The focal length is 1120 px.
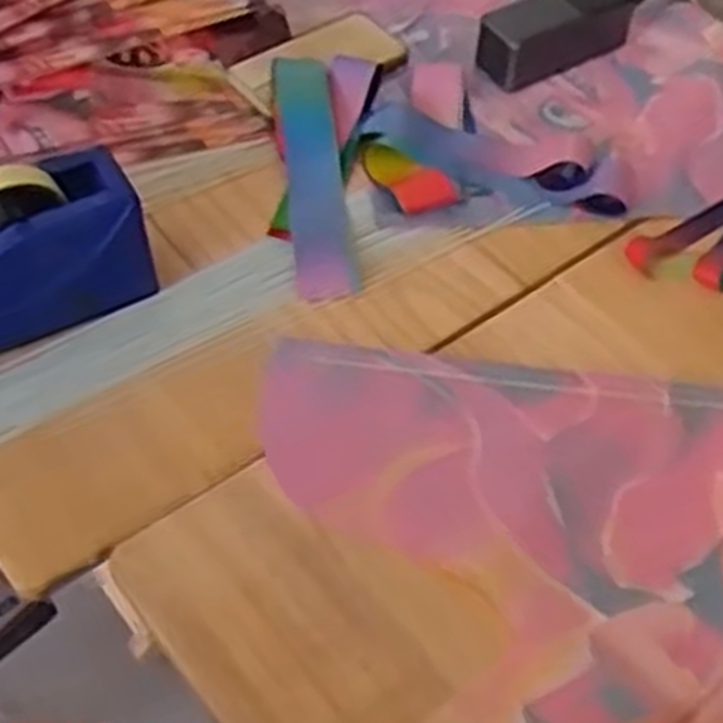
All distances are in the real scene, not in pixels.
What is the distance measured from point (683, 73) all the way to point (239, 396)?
1.641ft

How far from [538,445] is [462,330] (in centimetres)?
10.9

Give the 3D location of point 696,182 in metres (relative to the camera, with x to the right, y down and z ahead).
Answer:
(0.259, -0.138, 0.886)

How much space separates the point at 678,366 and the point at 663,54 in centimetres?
33.1

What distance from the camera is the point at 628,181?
86.0 centimetres

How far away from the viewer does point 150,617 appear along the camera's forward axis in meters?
0.660

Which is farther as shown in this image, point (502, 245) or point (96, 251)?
point (502, 245)

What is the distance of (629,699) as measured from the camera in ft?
2.063

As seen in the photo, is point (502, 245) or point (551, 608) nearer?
point (551, 608)

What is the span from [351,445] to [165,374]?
139 mm

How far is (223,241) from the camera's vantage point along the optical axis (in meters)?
0.848

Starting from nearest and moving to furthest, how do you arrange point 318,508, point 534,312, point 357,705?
point 357,705 < point 318,508 < point 534,312

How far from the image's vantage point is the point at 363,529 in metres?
0.695

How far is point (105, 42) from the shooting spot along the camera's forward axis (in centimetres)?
92.0

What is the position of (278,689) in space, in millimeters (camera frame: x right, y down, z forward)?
(-47, 188, 636)

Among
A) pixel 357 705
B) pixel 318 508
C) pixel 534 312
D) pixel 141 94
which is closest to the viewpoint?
pixel 357 705

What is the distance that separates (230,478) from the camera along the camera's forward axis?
2.340 ft

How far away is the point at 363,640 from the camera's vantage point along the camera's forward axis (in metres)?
0.652

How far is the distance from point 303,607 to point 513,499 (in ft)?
0.491

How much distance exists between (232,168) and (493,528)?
1.225ft

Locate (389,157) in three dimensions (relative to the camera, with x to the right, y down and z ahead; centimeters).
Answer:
(2.2, -16.1, 89.1)

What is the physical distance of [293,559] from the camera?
26.83 inches
